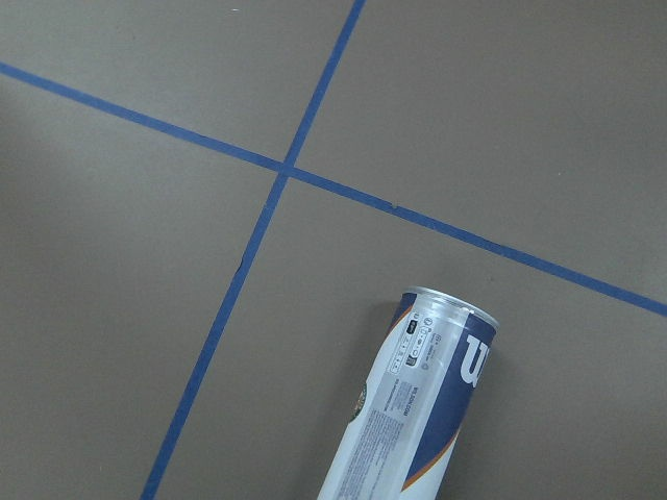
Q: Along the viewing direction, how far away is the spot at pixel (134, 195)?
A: Around 427 mm.
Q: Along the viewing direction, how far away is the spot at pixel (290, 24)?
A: Around 473 mm.
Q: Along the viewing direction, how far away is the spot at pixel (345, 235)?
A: Around 426 mm.
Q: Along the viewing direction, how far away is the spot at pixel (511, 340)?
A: Around 411 mm.
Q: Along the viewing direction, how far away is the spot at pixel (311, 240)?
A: Around 424 mm.
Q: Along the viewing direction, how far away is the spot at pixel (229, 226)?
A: Around 424 mm.
